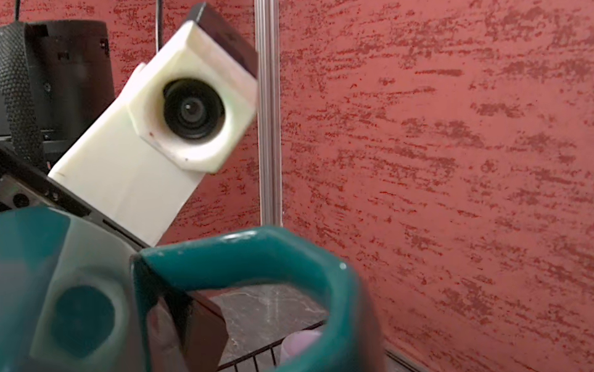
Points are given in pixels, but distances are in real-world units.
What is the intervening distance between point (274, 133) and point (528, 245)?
19.04 inches

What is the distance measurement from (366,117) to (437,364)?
359 mm

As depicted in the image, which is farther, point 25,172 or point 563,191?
point 563,191

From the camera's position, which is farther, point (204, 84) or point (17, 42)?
point (17, 42)

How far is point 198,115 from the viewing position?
13.6 centimetres

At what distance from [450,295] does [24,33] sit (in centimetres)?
59.1

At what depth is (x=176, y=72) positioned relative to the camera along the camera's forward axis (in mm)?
126

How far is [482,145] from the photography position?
56.1 cm

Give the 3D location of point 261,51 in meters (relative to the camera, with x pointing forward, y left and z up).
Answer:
(0.835, 0.075, 0.235)

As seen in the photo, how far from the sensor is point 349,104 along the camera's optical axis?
2.352ft

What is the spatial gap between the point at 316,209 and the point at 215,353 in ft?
2.24

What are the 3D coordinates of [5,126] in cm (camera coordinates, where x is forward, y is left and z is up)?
(19.5, 15.3, 3.1)

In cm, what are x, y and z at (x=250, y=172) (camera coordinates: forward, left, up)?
(89.2, 10.2, 2.5)

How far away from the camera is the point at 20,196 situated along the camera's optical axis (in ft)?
0.44

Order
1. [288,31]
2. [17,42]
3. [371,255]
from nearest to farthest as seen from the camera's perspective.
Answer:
[17,42]
[371,255]
[288,31]

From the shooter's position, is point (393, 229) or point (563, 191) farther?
point (393, 229)

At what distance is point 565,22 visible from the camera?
483 millimetres

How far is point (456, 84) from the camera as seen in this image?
22.66 inches

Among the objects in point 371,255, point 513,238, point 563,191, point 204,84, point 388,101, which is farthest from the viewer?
point 371,255

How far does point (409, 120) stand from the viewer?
0.64 meters

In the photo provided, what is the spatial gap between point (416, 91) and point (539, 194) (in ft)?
0.62

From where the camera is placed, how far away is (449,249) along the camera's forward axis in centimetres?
61.4

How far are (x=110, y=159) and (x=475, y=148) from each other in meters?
0.50
